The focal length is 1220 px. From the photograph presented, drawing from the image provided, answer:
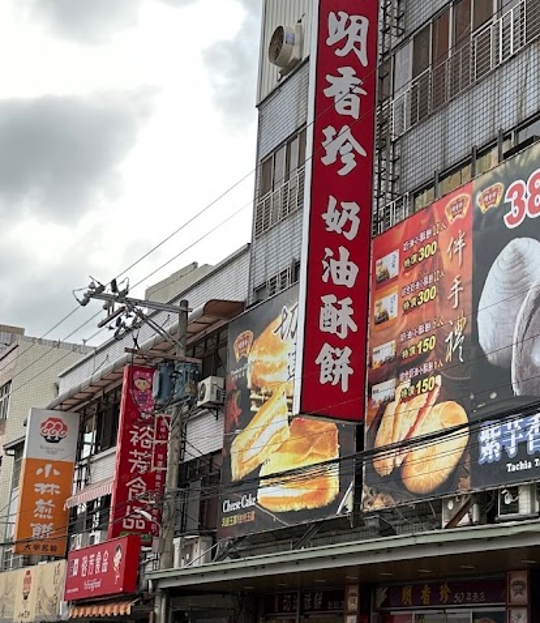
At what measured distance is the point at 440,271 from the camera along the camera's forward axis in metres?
20.7

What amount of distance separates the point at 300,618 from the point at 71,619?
10596mm

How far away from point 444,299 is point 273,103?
13.1 metres

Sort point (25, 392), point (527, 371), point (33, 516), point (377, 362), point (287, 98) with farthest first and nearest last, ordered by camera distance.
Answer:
point (25, 392) > point (33, 516) > point (287, 98) > point (377, 362) > point (527, 371)

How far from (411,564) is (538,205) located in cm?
605

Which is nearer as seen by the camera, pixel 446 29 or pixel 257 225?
pixel 446 29

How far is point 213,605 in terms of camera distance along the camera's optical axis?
29249mm

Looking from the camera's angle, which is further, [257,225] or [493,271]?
[257,225]

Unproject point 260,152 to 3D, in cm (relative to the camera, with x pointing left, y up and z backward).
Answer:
(25, 420, -3229)

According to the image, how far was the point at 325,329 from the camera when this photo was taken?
72.3 feet

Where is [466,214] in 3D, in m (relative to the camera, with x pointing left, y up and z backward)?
(-3.29, 1.62, -20.29)

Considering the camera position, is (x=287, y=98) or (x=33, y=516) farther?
(x=33, y=516)

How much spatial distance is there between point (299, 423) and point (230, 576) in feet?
10.7

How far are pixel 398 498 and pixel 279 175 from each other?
1227 cm

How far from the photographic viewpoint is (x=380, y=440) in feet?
70.3

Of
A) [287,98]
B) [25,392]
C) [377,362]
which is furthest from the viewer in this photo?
[25,392]

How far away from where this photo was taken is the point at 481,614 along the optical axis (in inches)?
799

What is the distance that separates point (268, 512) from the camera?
83.1ft

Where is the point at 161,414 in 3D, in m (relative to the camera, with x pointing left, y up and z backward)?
(2.72, -2.59, -31.50)

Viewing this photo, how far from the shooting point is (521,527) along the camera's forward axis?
15.6 meters

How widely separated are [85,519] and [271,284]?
15627mm

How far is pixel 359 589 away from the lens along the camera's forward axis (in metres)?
23.5

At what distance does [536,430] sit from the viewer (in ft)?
56.7
